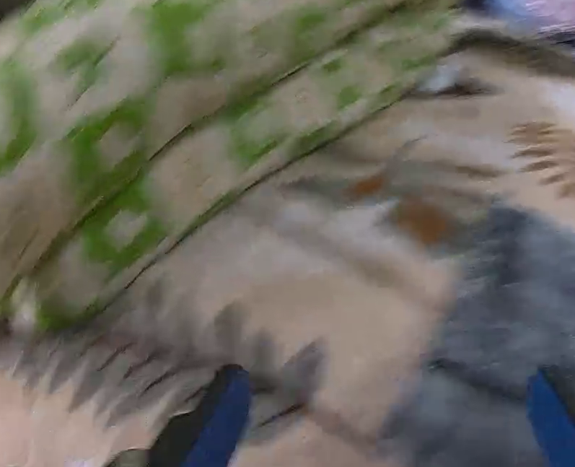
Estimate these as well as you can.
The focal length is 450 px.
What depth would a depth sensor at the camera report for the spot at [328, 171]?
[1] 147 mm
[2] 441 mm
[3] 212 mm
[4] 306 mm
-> [4]
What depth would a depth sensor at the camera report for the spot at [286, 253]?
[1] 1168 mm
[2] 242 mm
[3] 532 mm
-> [2]
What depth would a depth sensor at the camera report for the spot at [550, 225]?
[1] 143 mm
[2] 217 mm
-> [2]
